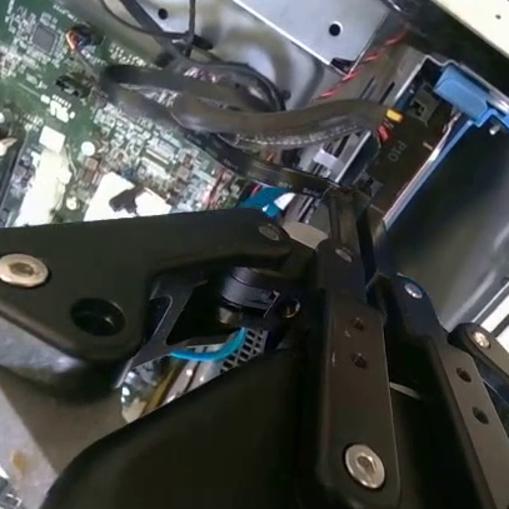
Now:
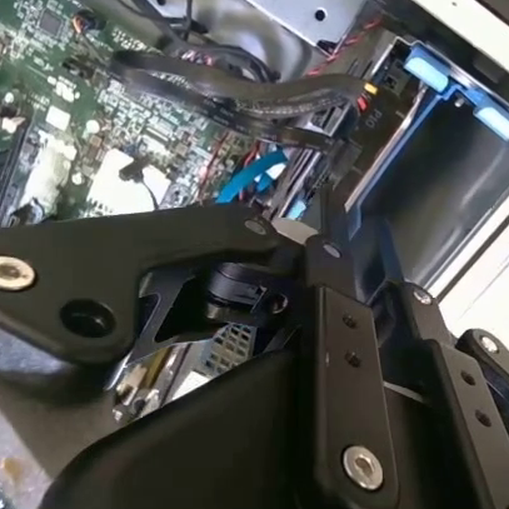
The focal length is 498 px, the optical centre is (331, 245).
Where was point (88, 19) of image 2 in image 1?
[82, 34]
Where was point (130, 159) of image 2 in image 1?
[128, 183]
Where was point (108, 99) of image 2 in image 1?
[104, 119]
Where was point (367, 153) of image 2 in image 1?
[387, 190]
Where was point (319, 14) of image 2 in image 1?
[334, 28]
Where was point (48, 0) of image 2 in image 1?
[41, 14]
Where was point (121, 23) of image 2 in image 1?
[119, 38]
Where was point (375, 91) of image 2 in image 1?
[399, 119]
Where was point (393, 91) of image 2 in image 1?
[420, 119]
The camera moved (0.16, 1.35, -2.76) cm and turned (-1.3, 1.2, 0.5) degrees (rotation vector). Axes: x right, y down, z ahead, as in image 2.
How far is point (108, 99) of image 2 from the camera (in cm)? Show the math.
In image 1: (104, 119)
Lens distortion: small
Without the rotation = (104, 119) rotated by (1.3, -1.2, -0.5) degrees = (89, 108)
Disparity in x = 89 - 108 = -19 px
Pixels from centre = 89 - 331 = -242 px
Depth = (focal length × move right - pixels from centre × move ahead) / disparity = (498 × 0.16 - (-242) × (-2.76)) / (-19) = (79.68 - 667.92) / (-19) = -588.24 / (-19) = 31.0 cm
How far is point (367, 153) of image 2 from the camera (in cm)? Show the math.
In image 1: (387, 190)
Lens distortion: small
Without the rotation = (387, 190) rotated by (1.3, -1.2, -0.5) degrees = (376, 178)
Disparity in y = 178 - 153 = 25 px
Pixels from centre = 178 - 245 = -67 px
Depth = (focal length × move down - pixels from centre × move ahead) / disparity = (498 × 1.35 - (-67) × (-2.76)) / 25 = (672.3 - 184.92) / 25 = 487.38 / 25 = 19.5 cm
